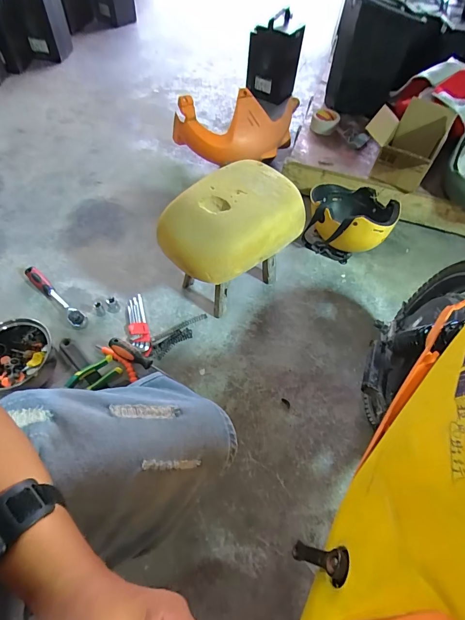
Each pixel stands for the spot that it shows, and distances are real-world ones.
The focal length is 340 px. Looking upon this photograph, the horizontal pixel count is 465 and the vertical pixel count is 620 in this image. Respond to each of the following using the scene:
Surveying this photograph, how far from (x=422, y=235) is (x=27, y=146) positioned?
4.805 feet

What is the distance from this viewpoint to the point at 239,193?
0.728 metres

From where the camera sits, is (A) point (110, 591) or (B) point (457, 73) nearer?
(A) point (110, 591)

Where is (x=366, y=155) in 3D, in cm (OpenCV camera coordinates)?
(46.5, -53.6, 117.0)

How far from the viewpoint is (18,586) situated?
25.6 centimetres

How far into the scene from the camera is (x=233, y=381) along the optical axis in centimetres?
79.5

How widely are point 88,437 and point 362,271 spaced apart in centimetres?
88.7

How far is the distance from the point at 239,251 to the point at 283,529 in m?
0.547

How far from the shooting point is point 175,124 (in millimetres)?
1179

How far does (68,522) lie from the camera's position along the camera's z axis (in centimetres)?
28.9

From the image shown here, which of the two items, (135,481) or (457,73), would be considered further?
(457,73)

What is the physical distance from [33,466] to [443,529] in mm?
363

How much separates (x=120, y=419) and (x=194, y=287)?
56.5cm

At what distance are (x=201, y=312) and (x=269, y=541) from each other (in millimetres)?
522

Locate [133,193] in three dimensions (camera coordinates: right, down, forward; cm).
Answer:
(-34.6, -40.5, 117.5)

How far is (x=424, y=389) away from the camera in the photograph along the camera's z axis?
0.385 meters

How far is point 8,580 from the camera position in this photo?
258 millimetres

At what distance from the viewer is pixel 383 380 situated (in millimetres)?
565

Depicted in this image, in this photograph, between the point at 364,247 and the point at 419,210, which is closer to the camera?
the point at 364,247

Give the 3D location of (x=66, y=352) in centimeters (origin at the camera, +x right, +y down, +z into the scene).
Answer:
(-39.2, 10.0, 79.4)

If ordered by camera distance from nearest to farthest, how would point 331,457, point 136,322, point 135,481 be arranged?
point 135,481
point 331,457
point 136,322

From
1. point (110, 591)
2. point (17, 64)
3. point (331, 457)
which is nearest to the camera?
point (110, 591)

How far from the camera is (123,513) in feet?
1.244
